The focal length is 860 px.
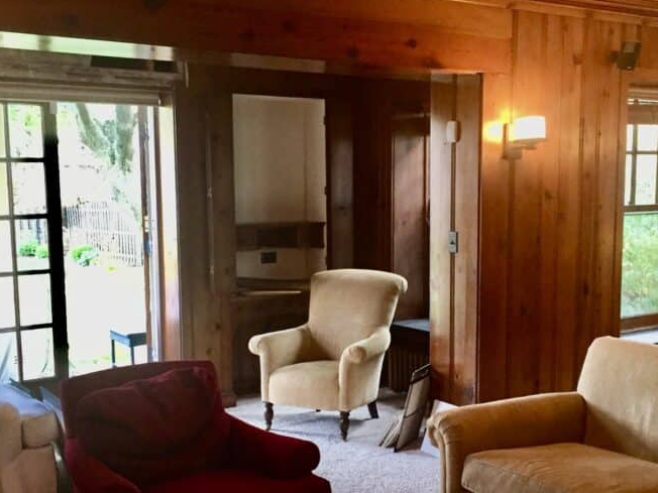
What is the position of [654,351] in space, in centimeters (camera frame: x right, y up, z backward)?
(132, -43, -344)

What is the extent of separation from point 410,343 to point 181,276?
63.5 inches

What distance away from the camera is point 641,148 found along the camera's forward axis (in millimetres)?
5737

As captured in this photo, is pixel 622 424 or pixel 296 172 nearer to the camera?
pixel 622 424

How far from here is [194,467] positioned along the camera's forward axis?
10.6 feet

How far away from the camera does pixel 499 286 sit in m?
4.70

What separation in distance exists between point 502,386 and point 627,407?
54.4 inches

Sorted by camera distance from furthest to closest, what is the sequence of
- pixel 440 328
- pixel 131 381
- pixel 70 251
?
pixel 70 251 → pixel 440 328 → pixel 131 381

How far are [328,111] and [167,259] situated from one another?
1.60 m

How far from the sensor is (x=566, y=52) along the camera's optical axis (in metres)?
4.87

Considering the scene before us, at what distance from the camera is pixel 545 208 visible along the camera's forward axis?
486 centimetres

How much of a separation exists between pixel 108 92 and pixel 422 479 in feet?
9.76

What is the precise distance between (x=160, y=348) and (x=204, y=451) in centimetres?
267

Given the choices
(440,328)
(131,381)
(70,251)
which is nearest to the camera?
(131,381)

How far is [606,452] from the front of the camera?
130 inches

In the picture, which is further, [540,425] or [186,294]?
[186,294]

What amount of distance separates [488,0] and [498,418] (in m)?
2.29

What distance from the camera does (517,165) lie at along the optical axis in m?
4.73

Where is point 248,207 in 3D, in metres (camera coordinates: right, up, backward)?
(-0.60, 0.29, -6.52)

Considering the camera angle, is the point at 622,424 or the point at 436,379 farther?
the point at 436,379

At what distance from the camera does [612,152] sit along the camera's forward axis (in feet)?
16.8

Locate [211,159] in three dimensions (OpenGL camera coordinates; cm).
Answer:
(-74, 55, -557)

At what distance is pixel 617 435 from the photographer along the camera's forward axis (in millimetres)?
3423
